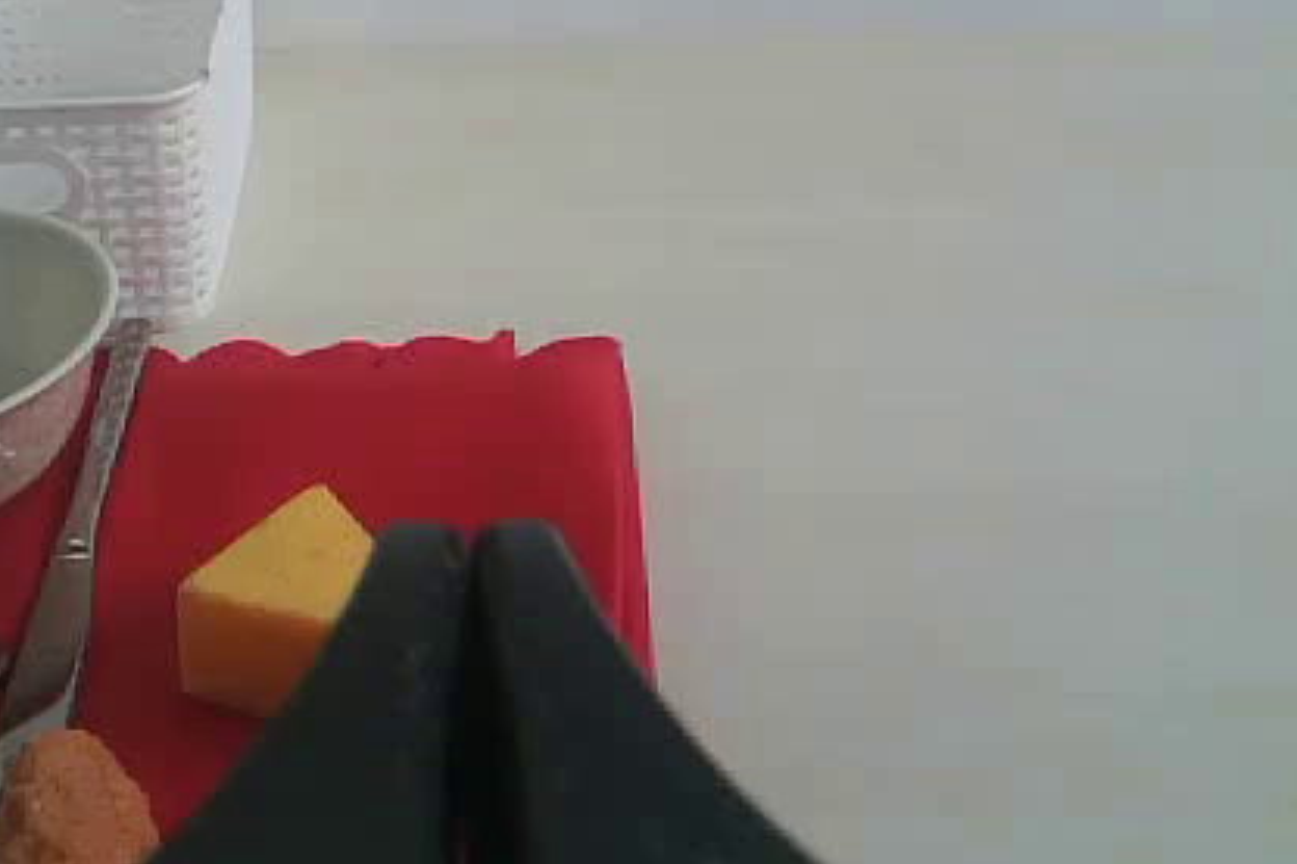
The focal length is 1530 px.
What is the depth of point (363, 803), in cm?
7.8
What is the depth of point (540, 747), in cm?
8.4
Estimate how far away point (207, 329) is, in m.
0.504
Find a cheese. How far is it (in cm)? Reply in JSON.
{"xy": [272, 597], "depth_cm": 34.1}
